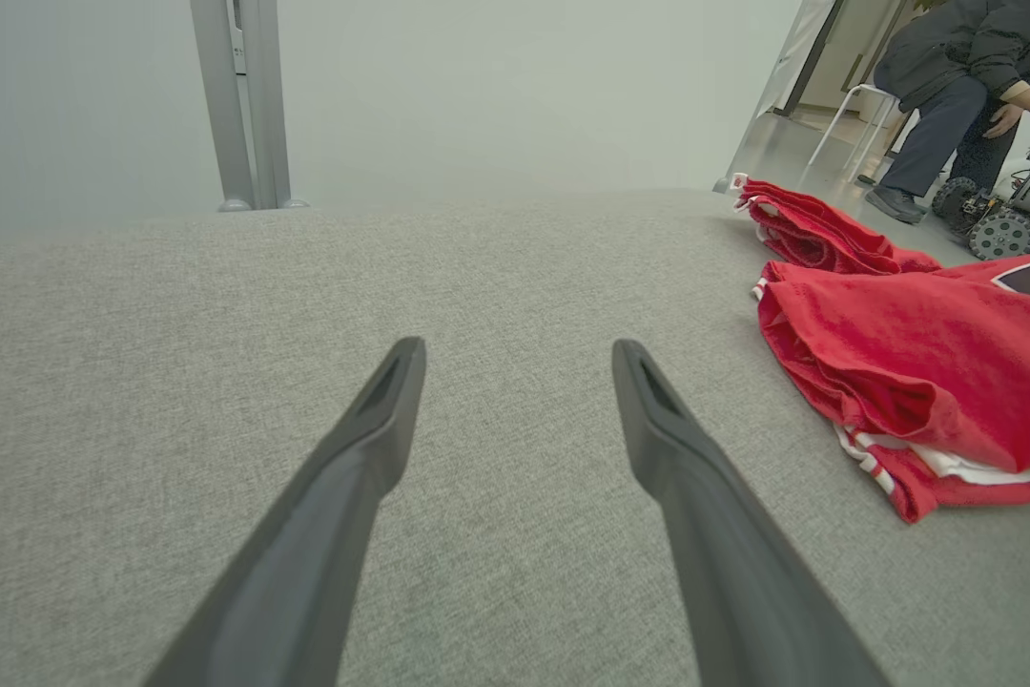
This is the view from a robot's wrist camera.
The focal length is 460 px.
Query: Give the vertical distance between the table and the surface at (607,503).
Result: 0.0 cm
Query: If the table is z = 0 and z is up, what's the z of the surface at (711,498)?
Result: 9.3 cm
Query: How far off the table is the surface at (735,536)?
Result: 9.4 cm
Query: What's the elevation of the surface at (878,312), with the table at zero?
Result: 4.0 cm
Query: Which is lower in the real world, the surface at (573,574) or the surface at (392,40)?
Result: the surface at (573,574)
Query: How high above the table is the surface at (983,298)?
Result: 6.3 cm
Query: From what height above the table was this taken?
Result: 14.7 cm
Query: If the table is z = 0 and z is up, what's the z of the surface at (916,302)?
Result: 5.1 cm
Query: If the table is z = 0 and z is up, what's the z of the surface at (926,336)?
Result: 4.1 cm
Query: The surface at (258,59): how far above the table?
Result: 2.7 cm
